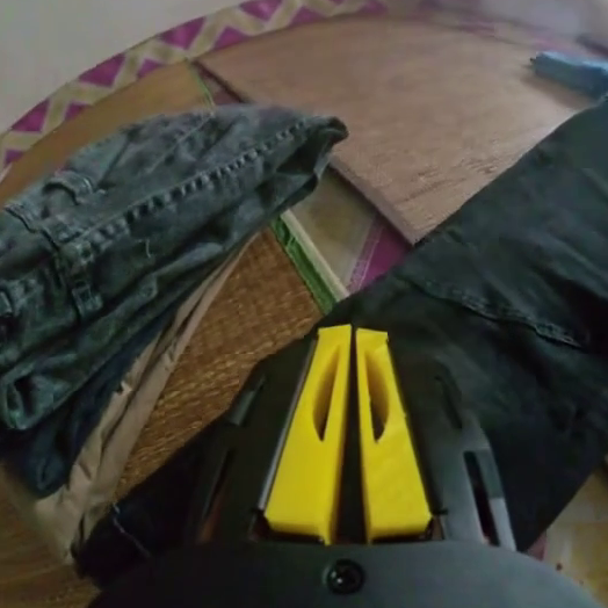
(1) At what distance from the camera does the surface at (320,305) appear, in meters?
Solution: 0.298 m.
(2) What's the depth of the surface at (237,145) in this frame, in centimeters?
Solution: 31.4 cm.
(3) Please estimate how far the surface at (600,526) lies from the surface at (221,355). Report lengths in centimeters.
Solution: 36.4 cm.
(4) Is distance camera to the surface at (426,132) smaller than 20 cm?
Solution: Nope.
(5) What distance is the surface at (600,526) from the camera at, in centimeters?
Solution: 15.2 cm.
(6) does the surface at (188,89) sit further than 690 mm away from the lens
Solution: Yep.
